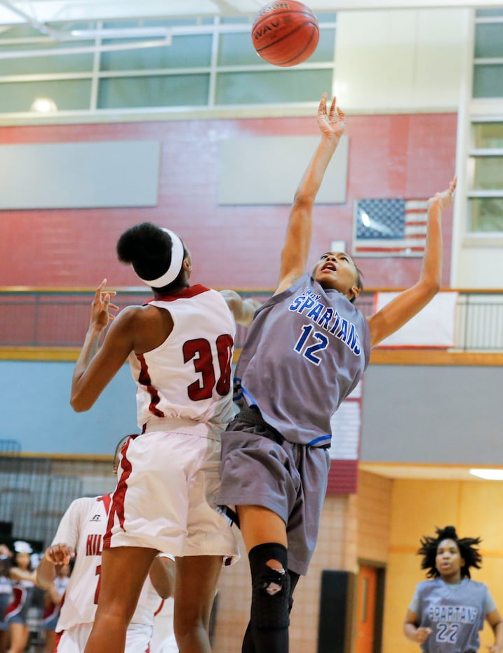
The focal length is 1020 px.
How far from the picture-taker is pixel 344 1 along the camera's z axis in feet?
49.3

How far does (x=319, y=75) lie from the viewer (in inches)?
652

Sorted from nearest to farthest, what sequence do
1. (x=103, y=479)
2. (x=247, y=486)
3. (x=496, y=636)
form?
(x=247, y=486)
(x=496, y=636)
(x=103, y=479)

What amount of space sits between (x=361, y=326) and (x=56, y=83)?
49.7ft

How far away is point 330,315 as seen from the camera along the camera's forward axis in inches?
143

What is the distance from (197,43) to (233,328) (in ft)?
47.5

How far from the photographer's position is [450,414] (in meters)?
12.8

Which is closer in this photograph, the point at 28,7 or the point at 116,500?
the point at 116,500

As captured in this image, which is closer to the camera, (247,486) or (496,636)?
(247,486)

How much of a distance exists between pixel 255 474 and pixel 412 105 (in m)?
13.6

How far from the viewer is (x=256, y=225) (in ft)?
53.6

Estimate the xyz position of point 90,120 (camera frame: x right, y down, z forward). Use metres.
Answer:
(-2.74, -3.51, 17.37)

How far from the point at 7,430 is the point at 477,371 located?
6587mm

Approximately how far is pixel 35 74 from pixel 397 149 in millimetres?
6604

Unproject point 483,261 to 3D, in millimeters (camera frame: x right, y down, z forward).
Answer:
(3544, -993, 15557)

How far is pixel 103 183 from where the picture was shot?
17036mm

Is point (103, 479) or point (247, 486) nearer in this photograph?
point (247, 486)

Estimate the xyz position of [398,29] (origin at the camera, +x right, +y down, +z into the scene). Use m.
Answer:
(2.34, -4.74, 16.25)

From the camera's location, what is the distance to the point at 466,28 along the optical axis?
1609 cm

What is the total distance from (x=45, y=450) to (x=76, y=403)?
11.0 metres

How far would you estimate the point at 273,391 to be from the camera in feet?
11.3

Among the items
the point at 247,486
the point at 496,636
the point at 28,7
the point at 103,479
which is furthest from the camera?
the point at 28,7

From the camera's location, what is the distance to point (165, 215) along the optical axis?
1678 centimetres
